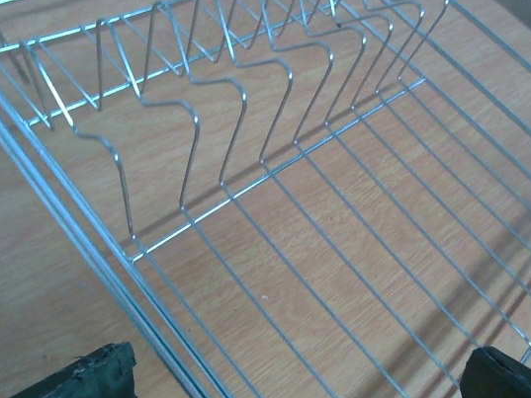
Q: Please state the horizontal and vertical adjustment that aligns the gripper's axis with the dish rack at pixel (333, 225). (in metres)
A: Shift 0.023 metres to the right and 0.046 metres down.
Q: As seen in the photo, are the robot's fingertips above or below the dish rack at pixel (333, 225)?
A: In the photo, the robot's fingertips are below the dish rack at pixel (333, 225).
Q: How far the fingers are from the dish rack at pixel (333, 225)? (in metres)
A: 0.188 metres from the fingertips.
